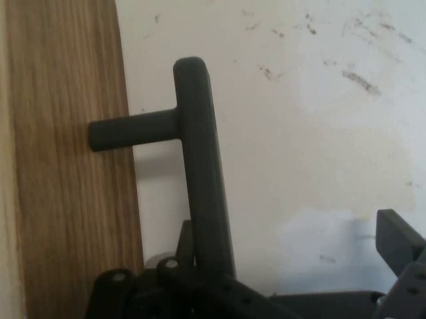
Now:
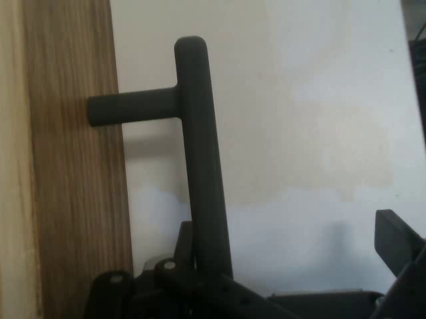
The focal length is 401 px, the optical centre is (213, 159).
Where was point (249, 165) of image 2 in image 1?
out of view
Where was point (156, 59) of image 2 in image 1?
out of view
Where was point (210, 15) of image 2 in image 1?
out of view
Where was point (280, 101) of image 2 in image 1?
out of view
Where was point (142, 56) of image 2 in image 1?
out of view
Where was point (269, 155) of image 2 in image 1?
out of view
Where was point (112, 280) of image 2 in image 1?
on the gripper
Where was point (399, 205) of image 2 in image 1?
out of view
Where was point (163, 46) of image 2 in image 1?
out of view
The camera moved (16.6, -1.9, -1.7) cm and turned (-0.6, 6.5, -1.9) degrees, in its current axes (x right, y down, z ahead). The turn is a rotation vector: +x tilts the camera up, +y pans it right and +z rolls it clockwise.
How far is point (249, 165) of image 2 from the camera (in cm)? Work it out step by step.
Match in image 1: out of view, so can't triangulate
Depth by eye ≈ 24.3 cm
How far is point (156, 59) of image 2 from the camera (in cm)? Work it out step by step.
Match in image 1: out of view, so can't triangulate
Depth by eye ≈ 25.4 cm
